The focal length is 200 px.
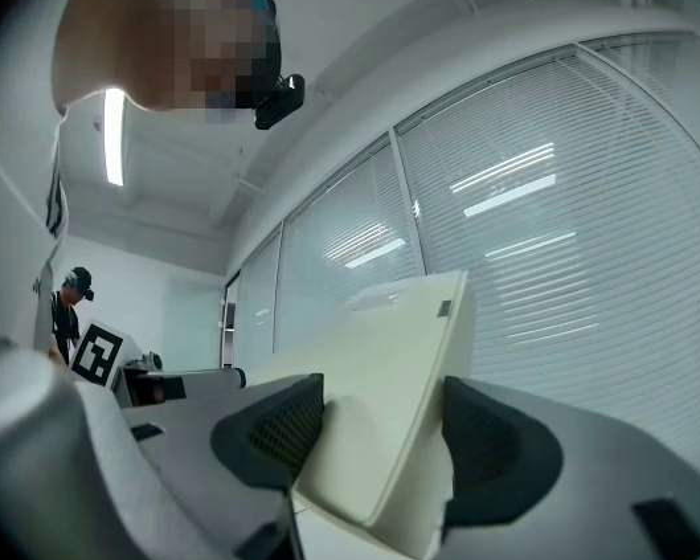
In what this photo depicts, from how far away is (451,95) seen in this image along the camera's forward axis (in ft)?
2.185

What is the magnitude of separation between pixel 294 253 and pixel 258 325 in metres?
0.665

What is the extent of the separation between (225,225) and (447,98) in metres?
3.568

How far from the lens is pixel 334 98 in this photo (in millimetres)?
1550

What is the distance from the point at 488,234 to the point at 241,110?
7.584 feet

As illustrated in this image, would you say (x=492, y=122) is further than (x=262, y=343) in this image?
No

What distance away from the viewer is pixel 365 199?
3.094 feet

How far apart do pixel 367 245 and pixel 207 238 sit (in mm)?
3187

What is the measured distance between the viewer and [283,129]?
6.171ft

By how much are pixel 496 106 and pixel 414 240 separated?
0.673 metres

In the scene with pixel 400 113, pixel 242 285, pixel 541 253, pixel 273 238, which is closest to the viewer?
pixel 541 253

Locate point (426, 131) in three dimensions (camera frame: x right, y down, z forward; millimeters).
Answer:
(337, -695, 756)

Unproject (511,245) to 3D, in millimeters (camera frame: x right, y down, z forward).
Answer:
(439, -95, 438)

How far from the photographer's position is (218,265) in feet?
9.633

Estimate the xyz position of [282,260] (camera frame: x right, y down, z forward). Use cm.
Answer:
(-49.5, -14.3, 144.9)

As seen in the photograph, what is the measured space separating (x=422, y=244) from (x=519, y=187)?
36.1cm

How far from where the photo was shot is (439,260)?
0.596 metres

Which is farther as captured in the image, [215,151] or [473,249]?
[215,151]

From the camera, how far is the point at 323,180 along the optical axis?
1236mm

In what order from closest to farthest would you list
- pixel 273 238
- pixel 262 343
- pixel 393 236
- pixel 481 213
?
pixel 481 213 → pixel 393 236 → pixel 262 343 → pixel 273 238

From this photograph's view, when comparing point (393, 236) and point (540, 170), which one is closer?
point (540, 170)

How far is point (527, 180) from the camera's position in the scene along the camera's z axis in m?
0.418

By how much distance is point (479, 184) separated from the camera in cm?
53.5
